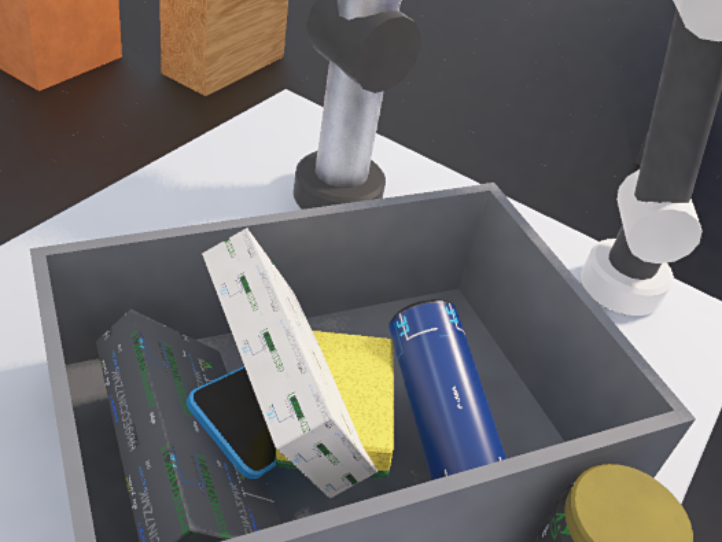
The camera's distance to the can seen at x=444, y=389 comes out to fifty-four centimetres.
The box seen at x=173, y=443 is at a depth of forty-seven centimetres.
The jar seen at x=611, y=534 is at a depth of forty-five centimetres.
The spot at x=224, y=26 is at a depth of two hundred fifty-nine centimetres.
